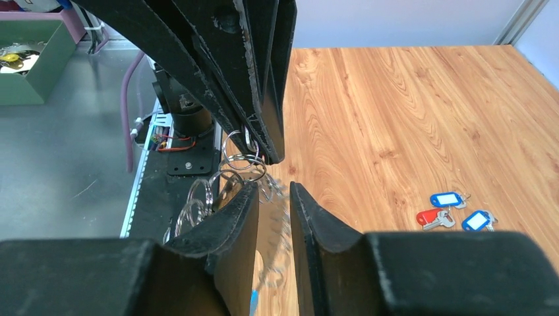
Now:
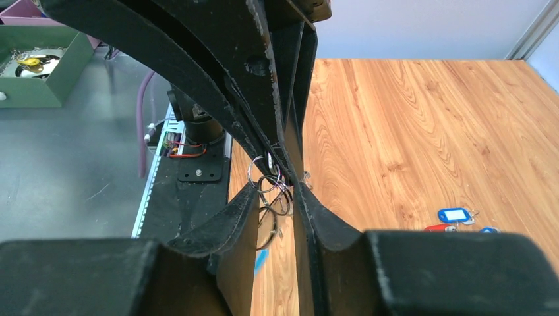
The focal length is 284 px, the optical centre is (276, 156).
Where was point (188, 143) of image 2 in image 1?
[177, 136]
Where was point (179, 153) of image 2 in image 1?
[168, 147]
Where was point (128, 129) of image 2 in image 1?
[114, 124]
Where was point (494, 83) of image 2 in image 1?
[483, 68]
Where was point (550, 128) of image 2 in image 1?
[538, 111]
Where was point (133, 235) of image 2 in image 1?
[123, 231]
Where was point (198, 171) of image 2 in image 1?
[188, 164]
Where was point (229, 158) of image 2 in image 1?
[219, 151]
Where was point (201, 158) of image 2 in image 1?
[190, 151]
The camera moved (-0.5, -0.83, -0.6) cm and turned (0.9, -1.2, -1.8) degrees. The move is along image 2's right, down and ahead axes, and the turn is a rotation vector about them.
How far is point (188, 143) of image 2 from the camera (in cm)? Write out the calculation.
Same point in image 1: (177, 136)
Lens distortion: small
Corrected for the turn = (177, 136) rotated by (-0.9, 1.2, 1.8) degrees = (184, 138)
Parallax in y = 138 − 143 = -5 px, too small to triangulate
Estimated depth ≈ 49.2 cm
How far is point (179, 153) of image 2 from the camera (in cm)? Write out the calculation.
Same point in image 1: (168, 147)
Lens distortion: small
Corrected for the turn = (168, 147) rotated by (-0.9, 1.2, 1.8) degrees = (175, 148)
Parallax in y = 148 − 153 = -5 px, too small to triangulate
Estimated depth ≈ 48.6 cm
